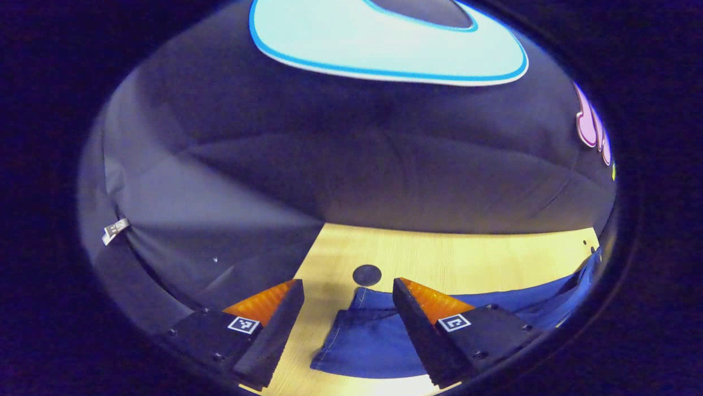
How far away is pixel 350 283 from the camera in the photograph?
0.315 meters

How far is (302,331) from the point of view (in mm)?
221

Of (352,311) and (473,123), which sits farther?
(352,311)

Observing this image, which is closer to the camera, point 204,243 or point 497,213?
point 497,213

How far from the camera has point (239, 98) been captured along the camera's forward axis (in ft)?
0.527

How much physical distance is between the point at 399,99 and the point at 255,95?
6.37 inches

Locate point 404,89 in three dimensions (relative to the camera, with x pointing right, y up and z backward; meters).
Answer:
(0.050, 0.115, -0.136)

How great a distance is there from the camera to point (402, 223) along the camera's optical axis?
0.373m

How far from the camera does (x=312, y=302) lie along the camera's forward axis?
278 mm

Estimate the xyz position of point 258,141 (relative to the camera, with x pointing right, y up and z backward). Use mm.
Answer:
(-133, 92, -224)

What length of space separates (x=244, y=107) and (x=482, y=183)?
343 millimetres

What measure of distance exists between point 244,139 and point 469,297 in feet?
1.604

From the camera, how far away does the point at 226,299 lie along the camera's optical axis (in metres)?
0.339

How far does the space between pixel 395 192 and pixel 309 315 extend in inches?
11.23

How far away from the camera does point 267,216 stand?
0.392 metres

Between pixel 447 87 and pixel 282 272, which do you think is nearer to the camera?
pixel 447 87

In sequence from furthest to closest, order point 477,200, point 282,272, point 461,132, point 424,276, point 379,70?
point 282,272
point 424,276
point 477,200
point 461,132
point 379,70

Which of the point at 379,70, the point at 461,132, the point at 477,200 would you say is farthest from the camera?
the point at 477,200

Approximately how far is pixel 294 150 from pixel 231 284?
1.523 ft

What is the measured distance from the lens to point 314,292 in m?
0.298

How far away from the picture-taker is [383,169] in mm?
237

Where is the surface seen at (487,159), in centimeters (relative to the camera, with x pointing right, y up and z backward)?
(17.3, 5.6, -17.7)

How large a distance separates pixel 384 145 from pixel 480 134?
0.117m
